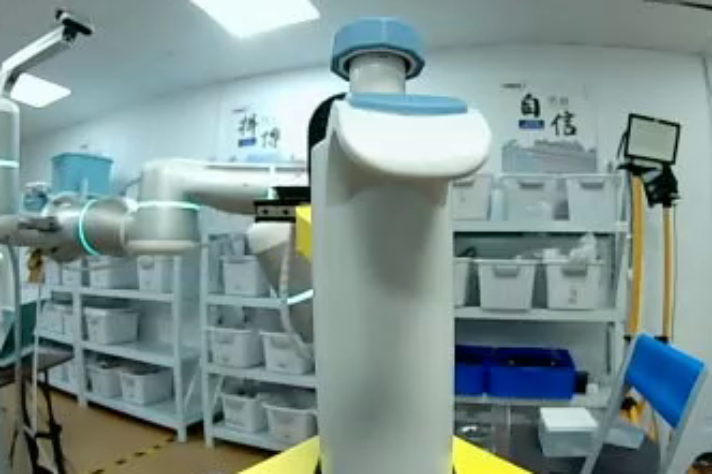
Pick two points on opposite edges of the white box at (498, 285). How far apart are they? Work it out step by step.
Actual size ≈ 25.1 cm
Opposite edges: (479, 285), (532, 285)
Size in the image = 532 − 479 = 53 px
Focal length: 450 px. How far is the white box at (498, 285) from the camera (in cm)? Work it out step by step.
Depth = focal length × actual size ÷ size in the image = 450 × 25.1 ÷ 53 = 213.1 cm
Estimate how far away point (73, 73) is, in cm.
270.2
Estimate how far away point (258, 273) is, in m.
2.538
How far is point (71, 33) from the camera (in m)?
0.655
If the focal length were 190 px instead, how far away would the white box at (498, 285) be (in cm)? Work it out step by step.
Depth = focal length × actual size ÷ size in the image = 190 × 25.1 ÷ 53 = 90.0 cm
